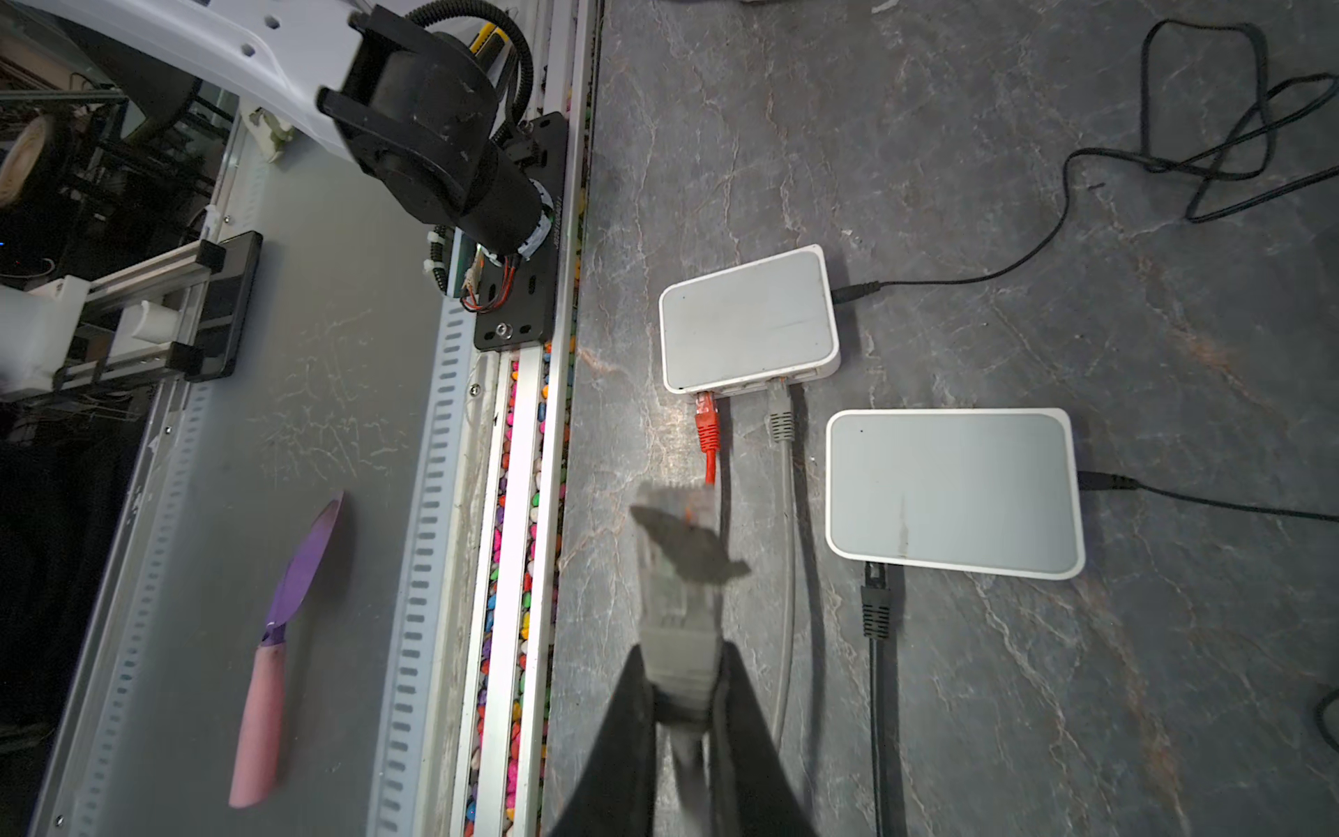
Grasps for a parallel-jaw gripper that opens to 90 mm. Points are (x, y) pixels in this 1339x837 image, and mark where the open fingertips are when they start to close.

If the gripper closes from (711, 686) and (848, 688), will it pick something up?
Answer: No

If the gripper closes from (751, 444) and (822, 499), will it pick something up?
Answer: No

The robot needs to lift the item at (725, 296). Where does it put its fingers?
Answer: [[665, 403], [807, 422]]

